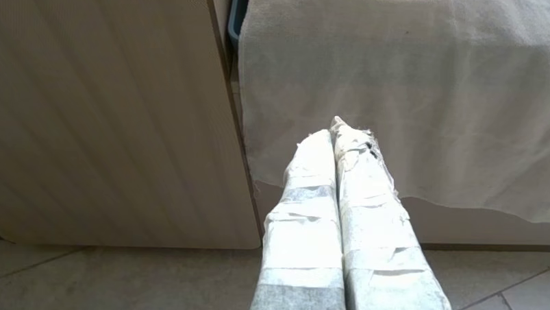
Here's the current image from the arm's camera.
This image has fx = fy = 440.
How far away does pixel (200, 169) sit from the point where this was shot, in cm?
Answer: around 48.8 cm
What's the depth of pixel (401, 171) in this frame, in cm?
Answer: around 47.9 cm
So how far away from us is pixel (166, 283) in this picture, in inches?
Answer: around 28.2 in
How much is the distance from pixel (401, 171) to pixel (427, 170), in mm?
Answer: around 28 mm
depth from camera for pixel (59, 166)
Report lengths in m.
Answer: around 0.503 m
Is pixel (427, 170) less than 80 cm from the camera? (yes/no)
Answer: yes
